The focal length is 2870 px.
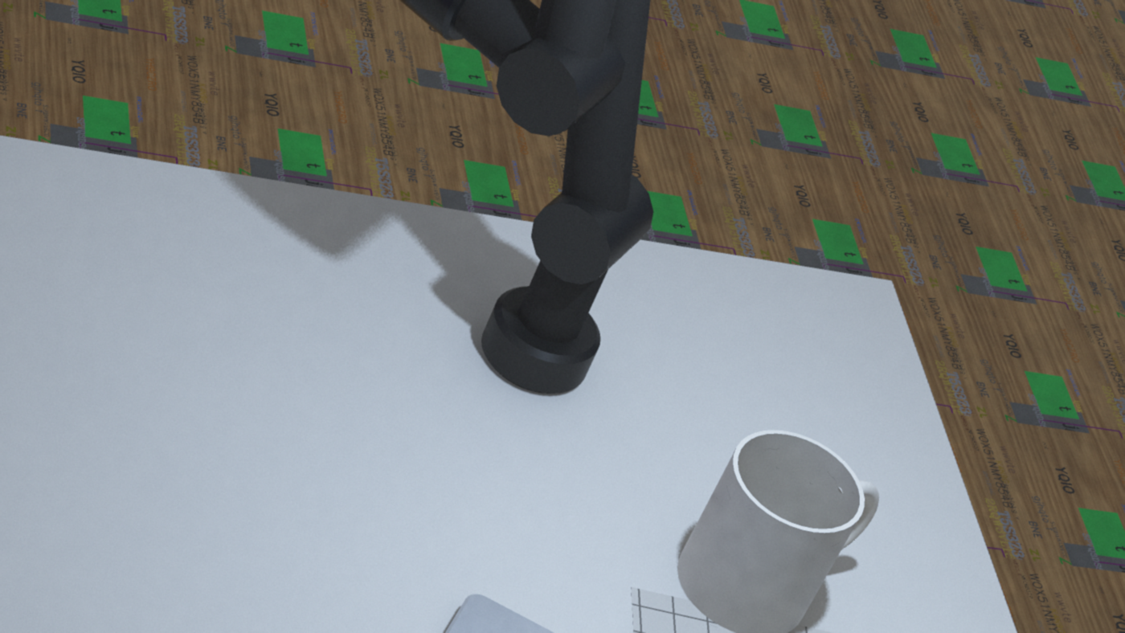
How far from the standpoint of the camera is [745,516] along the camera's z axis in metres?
1.73

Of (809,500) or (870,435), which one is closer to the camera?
(809,500)

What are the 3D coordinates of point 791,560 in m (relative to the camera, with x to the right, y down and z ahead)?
(0.139, 0.148, 1.735)

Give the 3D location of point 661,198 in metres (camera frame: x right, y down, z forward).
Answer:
(0.119, -0.142, 3.445)

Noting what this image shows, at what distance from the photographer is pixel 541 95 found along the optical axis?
171.8cm

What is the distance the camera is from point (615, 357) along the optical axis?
1.94 meters

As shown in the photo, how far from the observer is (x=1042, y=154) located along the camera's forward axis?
3810mm

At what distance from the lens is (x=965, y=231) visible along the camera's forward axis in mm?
3611

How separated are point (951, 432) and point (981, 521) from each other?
0.14 m

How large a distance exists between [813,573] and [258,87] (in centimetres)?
171.9

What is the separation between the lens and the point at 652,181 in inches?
136.40

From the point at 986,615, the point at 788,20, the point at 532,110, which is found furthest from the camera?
the point at 788,20

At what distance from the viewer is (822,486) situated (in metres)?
1.79

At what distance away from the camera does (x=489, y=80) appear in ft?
11.51

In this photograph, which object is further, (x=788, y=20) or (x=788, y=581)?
(x=788, y=20)

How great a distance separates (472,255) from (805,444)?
30.7cm

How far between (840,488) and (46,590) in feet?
1.63

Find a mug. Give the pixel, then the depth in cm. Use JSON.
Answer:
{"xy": [766, 551], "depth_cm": 173.3}
